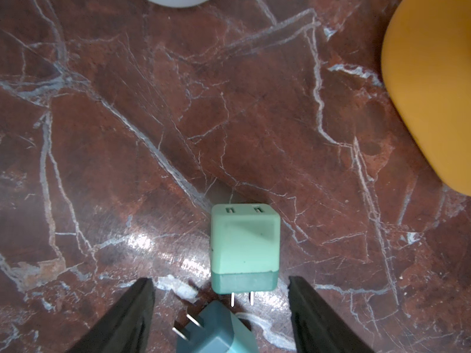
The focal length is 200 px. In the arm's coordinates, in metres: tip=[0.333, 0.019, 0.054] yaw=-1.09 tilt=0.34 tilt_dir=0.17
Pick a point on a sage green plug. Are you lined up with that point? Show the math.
Sage green plug: at (245, 224)
Spot straight below the gripper: (216, 264)
Error right in the picture ≈ 0.017 m
Error up in the picture ≈ 0.022 m
Picture right, in the arm's axes = (cos(yaw), sin(yaw)) = (cos(-1.09), sin(-1.09)) = (0.462, -0.887)
Picture up, in the arm's axes = (-sin(yaw), cos(yaw)) = (0.887, 0.462)
Move = error right × picture right + error up × picture up = 0.017 × (0.462, -0.887) + 0.022 × (0.887, 0.462) = (0.027, -0.005) m
New position = tip + move = (0.333, 0.019) + (0.027, -0.005) = (0.360, 0.014) m
Length of the move = √(0.027² + (-0.005)²) = 0.027 m
Lined up (within 0.02 m)? 0.027 ≥ 0.02, so no
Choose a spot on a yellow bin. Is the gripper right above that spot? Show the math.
Yellow bin: at (442, 48)
Spot straight below the gripper: (216, 264)
Error right in the picture ≈ 0.100 m
Error up in the picture ≈ 0.103 m
Picture right, in the arm's axes = (cos(yaw), sin(yaw)) = (cos(-1.09), sin(-1.09)) = (0.462, -0.887)
Picture up, in the arm's axes = (-sin(yaw), cos(yaw)) = (0.887, 0.462)
Move = error right × picture right + error up × picture up = 0.100 × (0.462, -0.887) + 0.103 × (0.887, 0.462) = (0.138, -0.041) m
New position = tip + move = (0.333, 0.019) + (0.138, -0.041) = (0.471, -0.022) m
Length of the move = √(0.138² + (-0.041)²) = 0.144 m
Lined up (within 0.02 m)? 0.144 ≥ 0.02, so no
